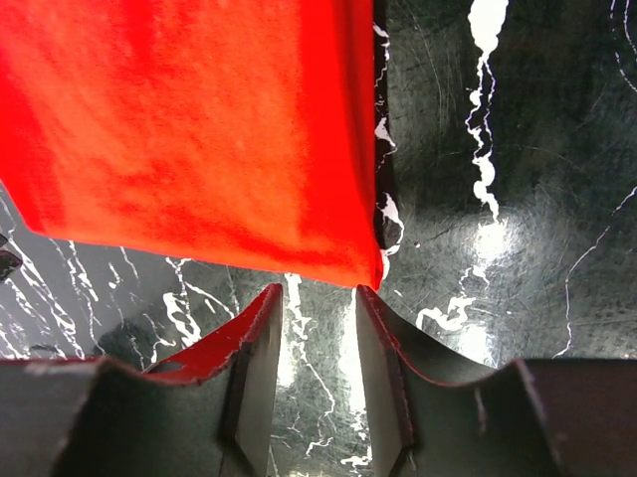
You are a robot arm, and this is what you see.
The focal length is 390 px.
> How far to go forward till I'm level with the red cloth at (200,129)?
6.5 cm
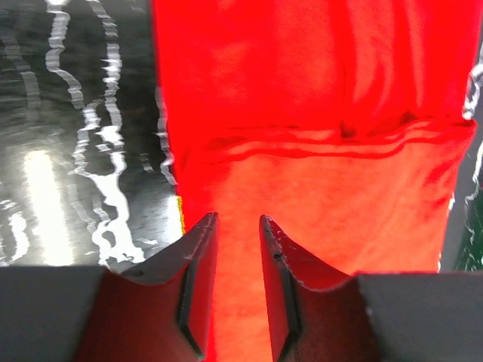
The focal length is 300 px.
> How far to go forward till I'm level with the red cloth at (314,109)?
8.6 cm
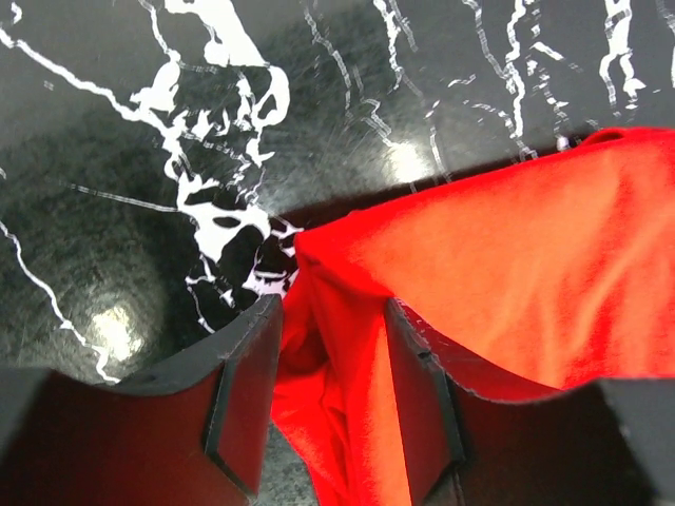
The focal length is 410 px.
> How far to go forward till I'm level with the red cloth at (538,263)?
3.3 cm
